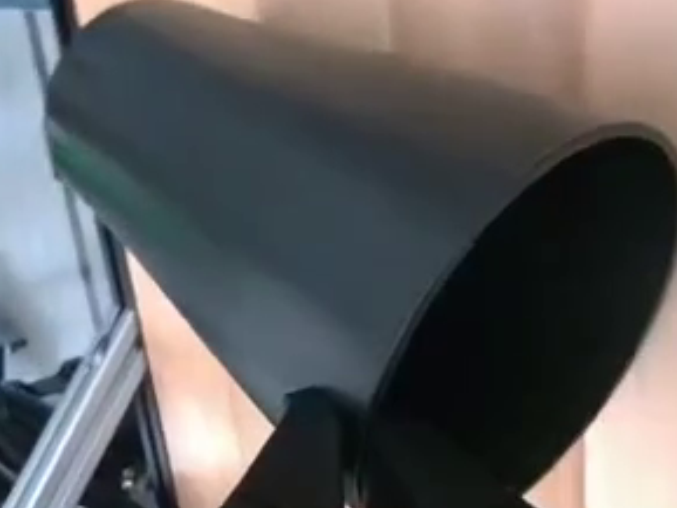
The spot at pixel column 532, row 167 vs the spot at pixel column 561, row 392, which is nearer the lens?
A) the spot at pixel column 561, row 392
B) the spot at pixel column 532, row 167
B
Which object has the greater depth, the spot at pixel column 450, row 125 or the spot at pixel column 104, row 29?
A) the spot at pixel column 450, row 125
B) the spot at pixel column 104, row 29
B
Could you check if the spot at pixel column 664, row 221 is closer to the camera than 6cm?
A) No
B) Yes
A
